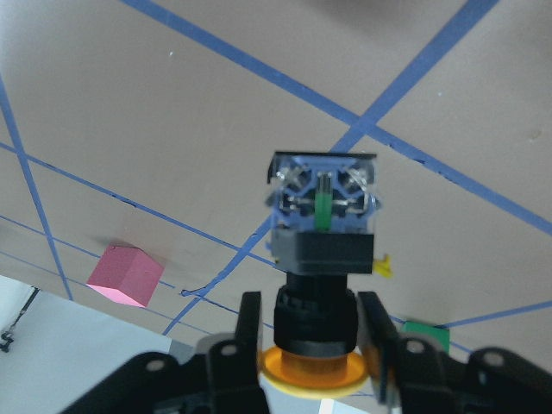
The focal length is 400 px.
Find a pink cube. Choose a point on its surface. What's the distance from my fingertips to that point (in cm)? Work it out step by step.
Where the fingertips would meet: at (311, 303), depth ≈ 15.9 cm
Pink cube: at (125, 276), depth ≈ 49.0 cm
Forward = object depth − fingertip depth = 49.0 − 15.9 = 33.1 cm
Right of the fingertips ≈ -20.3 cm
Down from the fingertips ≈ 4.8 cm
Straight-line distance = √(forward² + right² + down²) = √(33.1² + (-20.3)² + 4.8²) = 39.1 cm
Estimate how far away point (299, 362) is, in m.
0.131
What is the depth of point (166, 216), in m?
0.409
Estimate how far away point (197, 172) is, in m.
0.324
